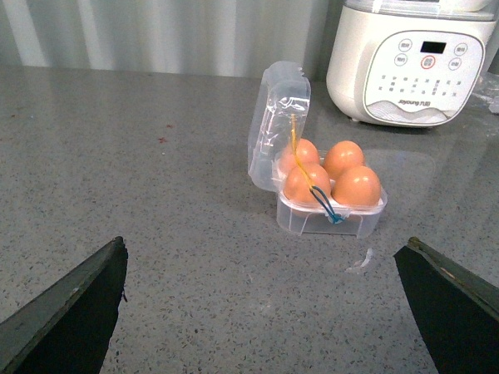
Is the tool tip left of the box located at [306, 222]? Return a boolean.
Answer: true
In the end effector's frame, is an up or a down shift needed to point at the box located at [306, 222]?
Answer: down
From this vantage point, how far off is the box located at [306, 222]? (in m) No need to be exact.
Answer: 0.30 metres
